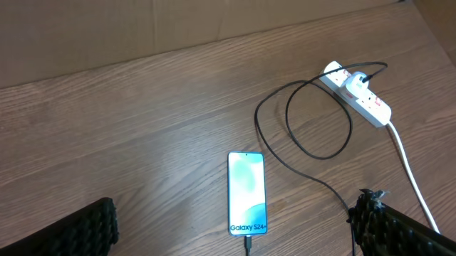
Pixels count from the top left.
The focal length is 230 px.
If the camera's axes are x right, y down, z forward, what are the coordinates of the phone relative to the camera, in meters?
(0.036, 0.169, 0.443)
If the camera's axes are x right, y down, z forward, what are the coordinates of the white plug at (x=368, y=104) relative to the camera, in meters?
(0.347, -0.060, 0.574)
